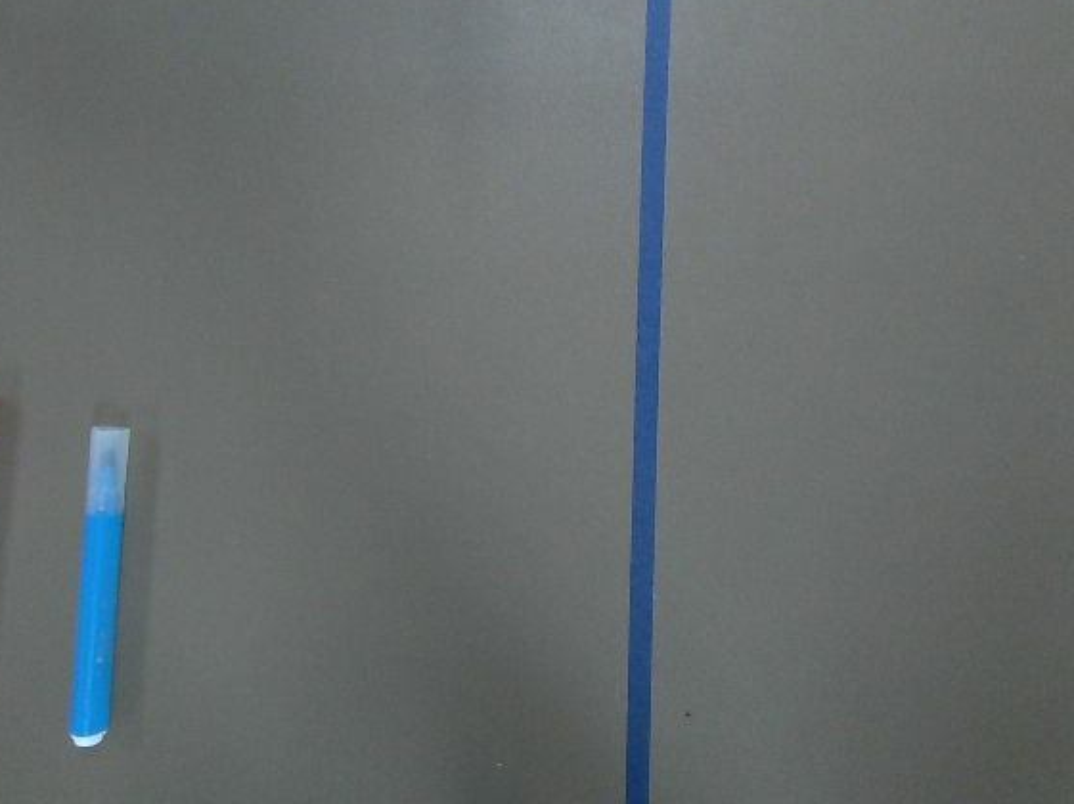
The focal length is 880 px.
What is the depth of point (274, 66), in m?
0.37
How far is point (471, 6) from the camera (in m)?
0.37
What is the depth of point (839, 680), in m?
0.38
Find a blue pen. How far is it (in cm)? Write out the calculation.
Position in the image: (110, 441)
Edges: (88, 746), (110, 427)
Size in pixels = √((110 − 88)² + (746 − 427)²) = 320 px
Physical size ≈ 13.3 cm
Depth = focal length × physical size ÷ size in pixels = 880 × 13.3 ÷ 320 = 36.6 cm
